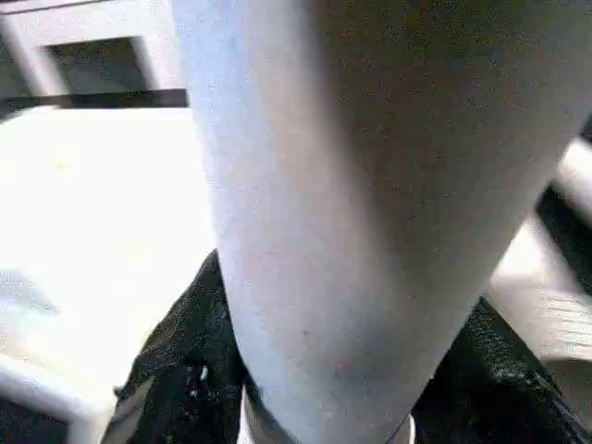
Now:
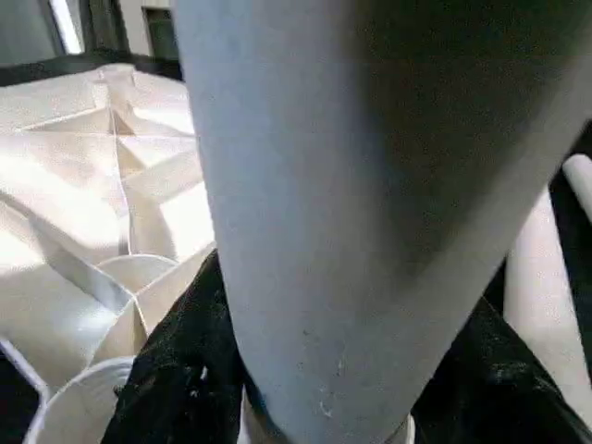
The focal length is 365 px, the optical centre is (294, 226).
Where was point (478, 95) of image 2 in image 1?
on the gripper
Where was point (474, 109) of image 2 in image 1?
on the gripper
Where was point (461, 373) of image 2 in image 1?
on the gripper
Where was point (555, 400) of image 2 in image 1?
on the gripper
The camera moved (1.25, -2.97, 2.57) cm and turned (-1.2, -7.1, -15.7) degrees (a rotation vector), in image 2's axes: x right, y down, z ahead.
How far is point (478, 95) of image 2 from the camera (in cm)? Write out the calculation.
In image 1: it moves with the camera, so can't triangulate
Depth by eye ~ 3.7 cm
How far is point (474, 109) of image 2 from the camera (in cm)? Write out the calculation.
In image 1: it moves with the camera, so can't triangulate
Depth by eye ~ 3.8 cm
